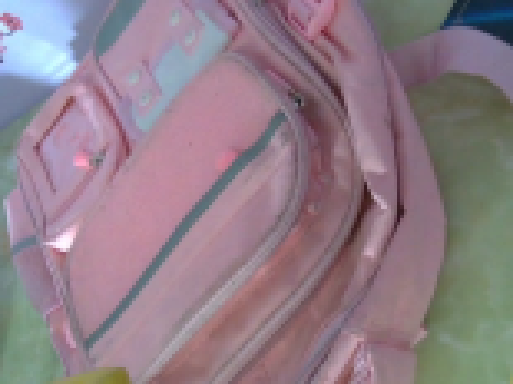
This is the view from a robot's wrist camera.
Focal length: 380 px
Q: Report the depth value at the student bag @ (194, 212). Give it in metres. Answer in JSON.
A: {"value_m": 0.227}
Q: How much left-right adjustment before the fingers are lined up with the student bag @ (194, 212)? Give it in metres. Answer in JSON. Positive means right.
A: {"right_m": -0.073}
